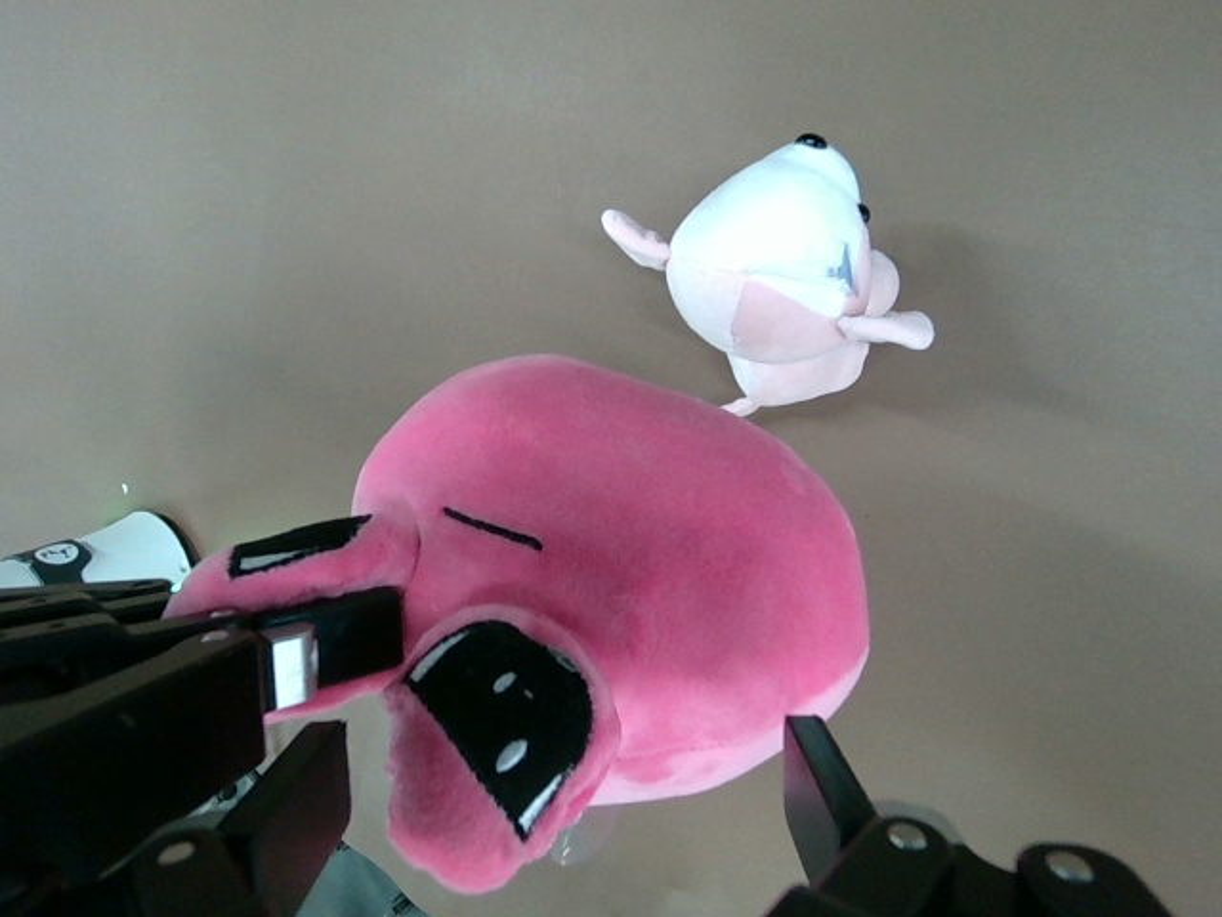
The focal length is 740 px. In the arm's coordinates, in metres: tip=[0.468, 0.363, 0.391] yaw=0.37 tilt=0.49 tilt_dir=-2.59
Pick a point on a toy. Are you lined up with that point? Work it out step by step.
Toy: pixel (650, 572)
Where the gripper would land: (567, 730)
Offset right in the image: about 0.003 m
Offset up in the image: about 0.025 m
Image right, in the arm's axes = (cos(yaw), sin(yaw)) = (cos(0.37), sin(0.37)) = (0.932, 0.362)
Image up, in the arm's axes = (-sin(yaw), cos(yaw)) = (-0.362, 0.932)
Move = offset right * image right + offset up * image up = 0.003 * (0.932, 0.362) + 0.025 * (-0.362, 0.932) = (-0.006, 0.024) m
Goal = tip + move = (0.468, 0.363) + (-0.006, 0.024) = (0.462, 0.387) m
Length of the move = sqrt((-0.006)^2 + 0.024^2) = 0.025 m
Lined up (within 0.02 m)? 0.025 >= 0.02, so no
